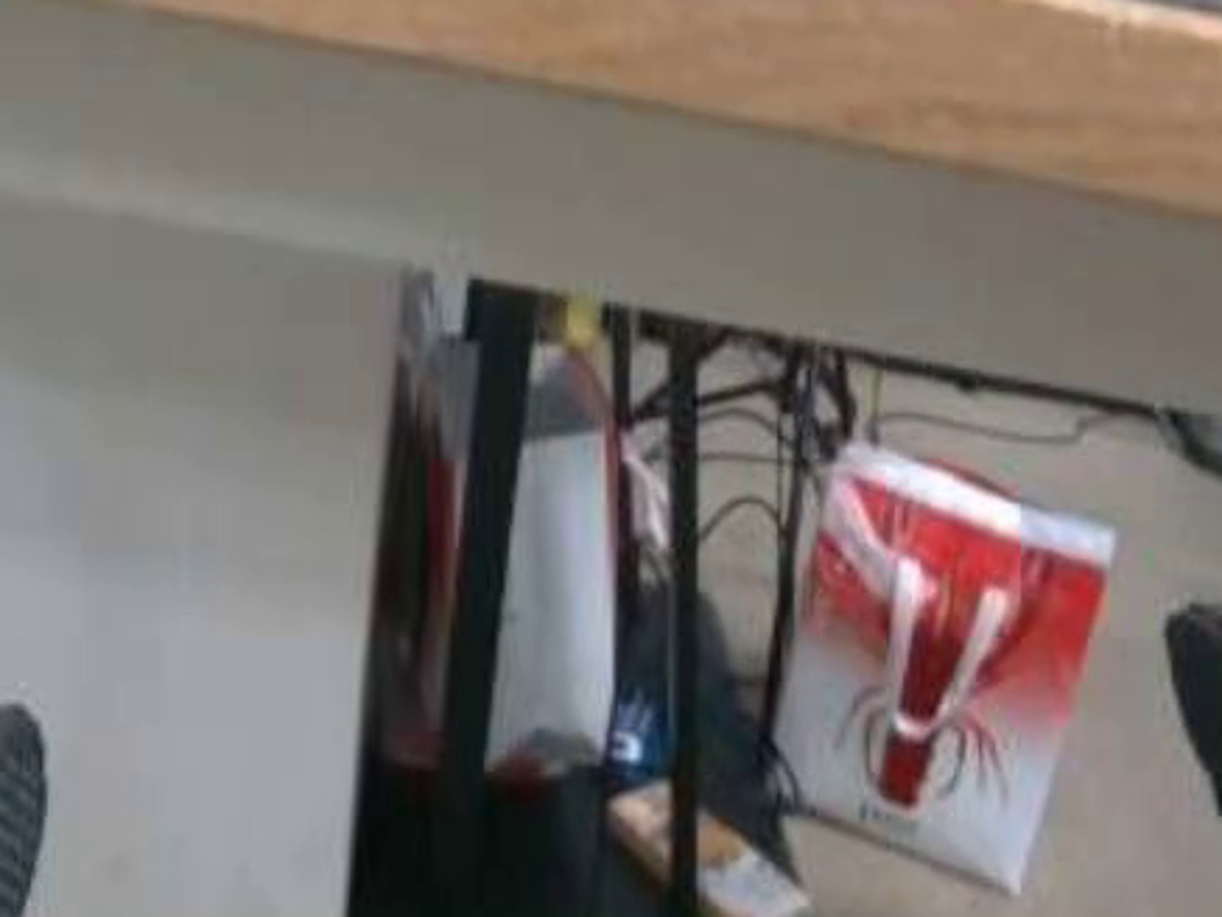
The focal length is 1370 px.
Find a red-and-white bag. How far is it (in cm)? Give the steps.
Location: (949, 669)
Endpoints: (793, 626), (1073, 705)
Span in pixels = √((1073 − 793)² + (705 − 626)²) = 291 px
Physical span ≈ 28.4 cm
Distance = focal length × physical span ÷ span in pixels = 1370 × 28.4 ÷ 291 = 133.7 cm
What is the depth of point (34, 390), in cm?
86.8
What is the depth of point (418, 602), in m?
1.24
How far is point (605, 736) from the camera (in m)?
1.23
